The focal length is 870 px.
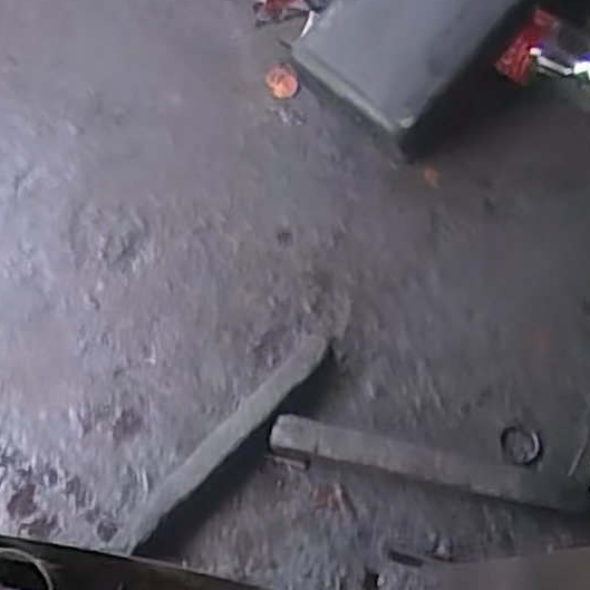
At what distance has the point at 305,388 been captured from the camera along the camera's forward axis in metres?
0.948

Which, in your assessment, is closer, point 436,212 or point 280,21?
point 436,212

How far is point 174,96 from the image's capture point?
1.247 metres

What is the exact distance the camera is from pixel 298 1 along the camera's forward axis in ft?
4.115

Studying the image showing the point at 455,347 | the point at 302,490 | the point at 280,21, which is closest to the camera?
the point at 302,490

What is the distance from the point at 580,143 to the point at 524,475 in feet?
1.571

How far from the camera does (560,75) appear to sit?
44.69 inches

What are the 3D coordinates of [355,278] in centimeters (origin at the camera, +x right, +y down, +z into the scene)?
(7.3, -2.0, 106.3)

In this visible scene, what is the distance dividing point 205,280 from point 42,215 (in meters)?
0.238

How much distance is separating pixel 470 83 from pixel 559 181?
0.575ft

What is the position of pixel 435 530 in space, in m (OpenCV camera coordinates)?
(0.146, 0.246, 0.923)

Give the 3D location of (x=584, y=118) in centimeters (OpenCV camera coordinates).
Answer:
(38.4, -23.3, 116.4)

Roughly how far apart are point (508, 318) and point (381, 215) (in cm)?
20.3

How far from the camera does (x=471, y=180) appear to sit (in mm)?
1134

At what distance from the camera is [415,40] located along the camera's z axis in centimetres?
110.0

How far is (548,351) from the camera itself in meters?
1.017

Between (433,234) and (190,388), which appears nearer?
(190,388)

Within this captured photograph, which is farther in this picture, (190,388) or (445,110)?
(445,110)

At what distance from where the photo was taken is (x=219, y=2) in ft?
4.187

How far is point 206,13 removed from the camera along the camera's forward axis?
4.173 ft

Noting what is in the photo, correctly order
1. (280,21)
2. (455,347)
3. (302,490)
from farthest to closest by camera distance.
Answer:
(280,21)
(455,347)
(302,490)

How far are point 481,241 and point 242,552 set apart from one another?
0.474 metres

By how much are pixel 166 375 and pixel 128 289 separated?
132 mm
